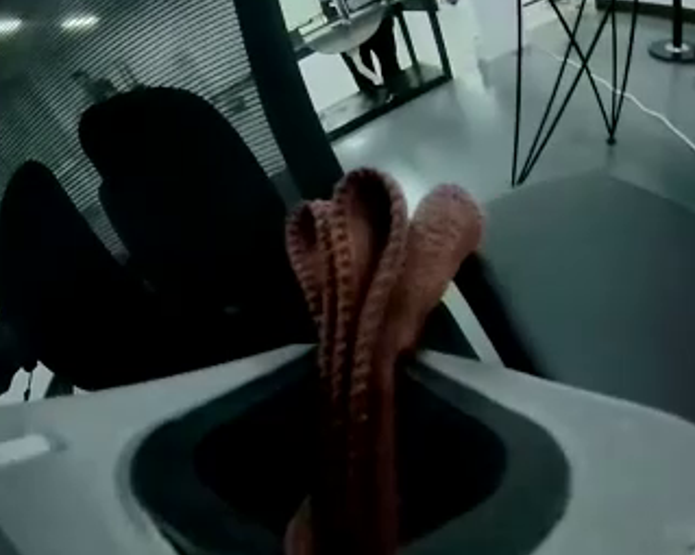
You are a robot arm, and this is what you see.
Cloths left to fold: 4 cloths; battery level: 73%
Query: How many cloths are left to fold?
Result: 4 cloths
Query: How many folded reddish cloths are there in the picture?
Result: One
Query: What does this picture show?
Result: A folded reddish cloth stands upright in front of a pale surface with a dark opening, with dark mesh furniture and a grey floor behind it.
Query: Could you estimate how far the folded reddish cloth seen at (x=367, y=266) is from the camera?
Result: 10 cm
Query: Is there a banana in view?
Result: No
